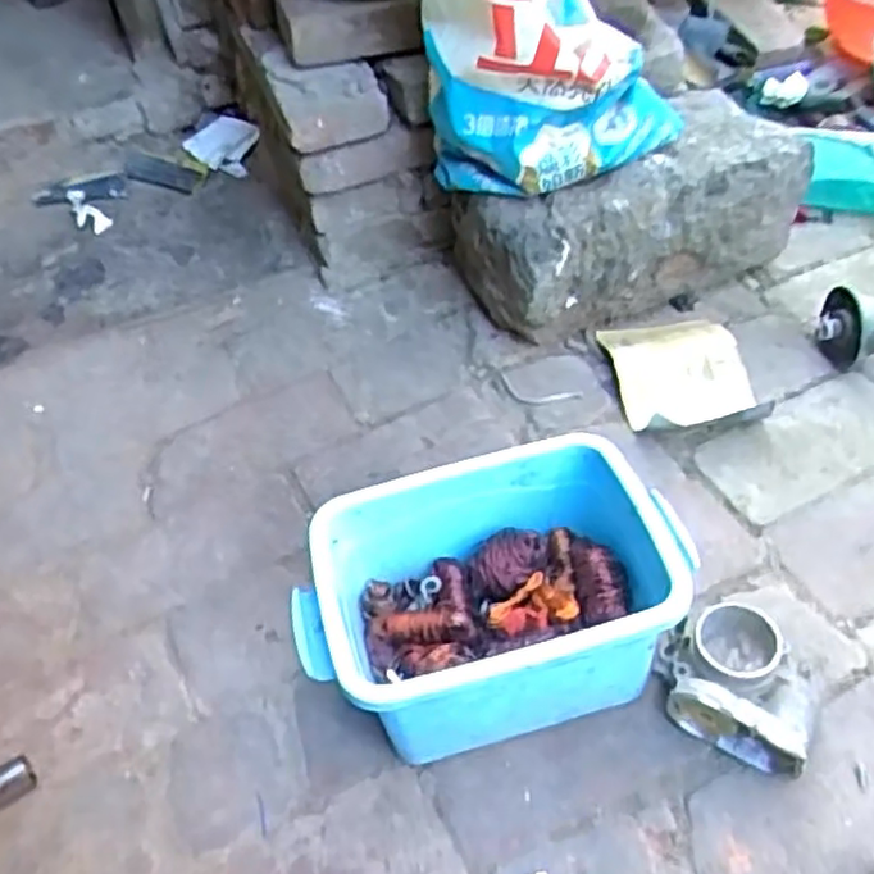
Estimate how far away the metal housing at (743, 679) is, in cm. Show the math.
Edges: (746, 604), (748, 766)
True span ≈ 13.0 cm
Apparent span = √((748 − 746)² + (766 − 604)²) = 162 px
Focal length ≈ 870 px
Depth = focal length × true span ÷ apparent span = 870 × 13.0 ÷ 162 = 69.8 cm
